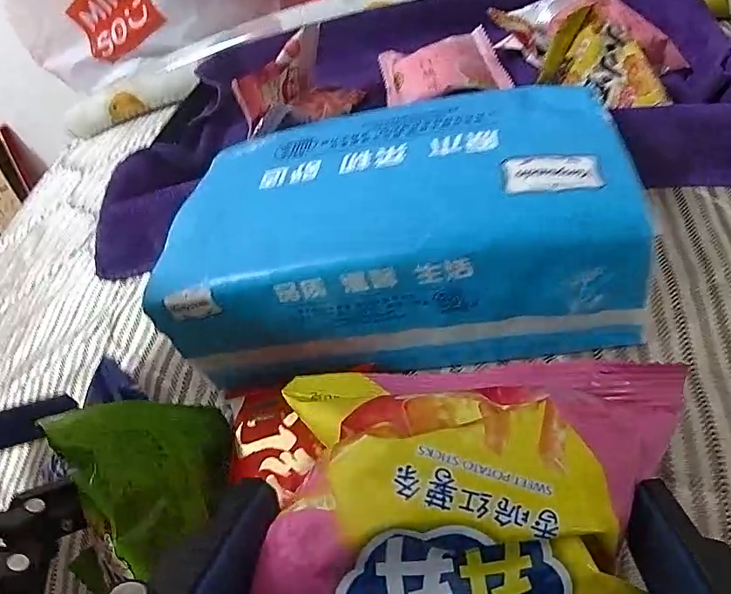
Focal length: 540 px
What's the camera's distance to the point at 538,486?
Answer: The camera is 8.6 cm from the point at 538,486.
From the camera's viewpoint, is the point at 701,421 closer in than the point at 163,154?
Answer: Yes.
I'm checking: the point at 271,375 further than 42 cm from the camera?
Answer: No.
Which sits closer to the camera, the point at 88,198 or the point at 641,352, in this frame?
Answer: Should be the point at 641,352.
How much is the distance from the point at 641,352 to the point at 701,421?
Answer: The distance is about 3.1 cm.
